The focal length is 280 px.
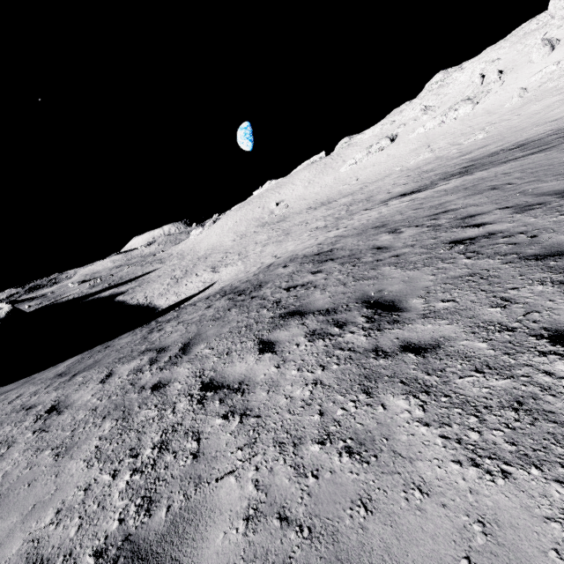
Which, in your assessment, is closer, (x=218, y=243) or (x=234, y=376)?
(x=234, y=376)

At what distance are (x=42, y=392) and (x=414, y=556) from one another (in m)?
9.15

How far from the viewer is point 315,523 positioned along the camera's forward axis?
6.13 feet

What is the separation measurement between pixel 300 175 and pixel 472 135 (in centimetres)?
4443

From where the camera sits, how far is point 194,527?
215 centimetres

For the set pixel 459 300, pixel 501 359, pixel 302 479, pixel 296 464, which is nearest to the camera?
pixel 302 479

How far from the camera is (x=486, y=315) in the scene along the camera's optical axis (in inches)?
128

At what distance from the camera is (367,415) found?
8.36 feet

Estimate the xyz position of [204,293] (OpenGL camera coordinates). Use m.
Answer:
(-9.24, -1.41, -33.41)

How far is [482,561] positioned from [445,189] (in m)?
17.0

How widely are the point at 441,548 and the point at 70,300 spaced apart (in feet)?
306

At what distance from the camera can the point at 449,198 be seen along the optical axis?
1164cm

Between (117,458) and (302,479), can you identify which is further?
(117,458)

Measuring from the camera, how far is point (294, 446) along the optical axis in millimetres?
2521

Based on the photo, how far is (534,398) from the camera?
212cm

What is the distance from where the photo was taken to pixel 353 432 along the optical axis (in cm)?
243

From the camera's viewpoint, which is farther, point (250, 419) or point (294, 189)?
point (294, 189)

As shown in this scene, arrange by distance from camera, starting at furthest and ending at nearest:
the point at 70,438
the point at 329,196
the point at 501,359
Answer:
the point at 329,196 > the point at 70,438 > the point at 501,359

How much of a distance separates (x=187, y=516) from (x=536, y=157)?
758 inches

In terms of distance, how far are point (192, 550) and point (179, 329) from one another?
6.69 m

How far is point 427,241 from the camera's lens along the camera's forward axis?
701 centimetres

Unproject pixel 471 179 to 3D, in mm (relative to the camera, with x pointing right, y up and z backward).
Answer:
(10112, 5492, -15086)

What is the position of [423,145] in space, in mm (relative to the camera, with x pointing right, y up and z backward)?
(24796, 23869, -49438)
